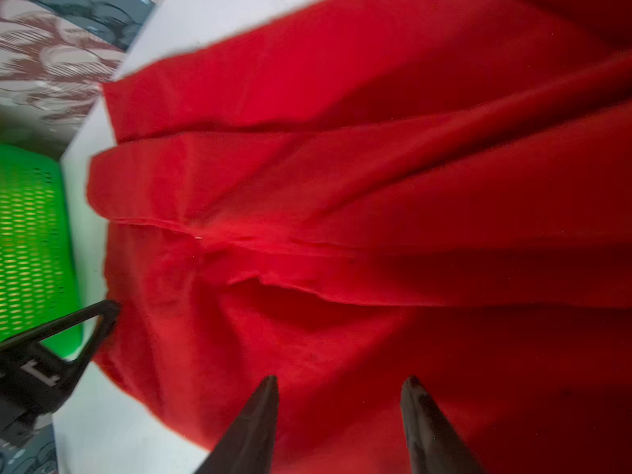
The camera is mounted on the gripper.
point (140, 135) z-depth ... 11.7 inches
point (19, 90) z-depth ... 16.4 inches
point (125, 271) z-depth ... 12.0 inches
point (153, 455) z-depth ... 13.3 inches
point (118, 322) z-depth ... 11.7 inches
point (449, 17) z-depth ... 4.7 inches
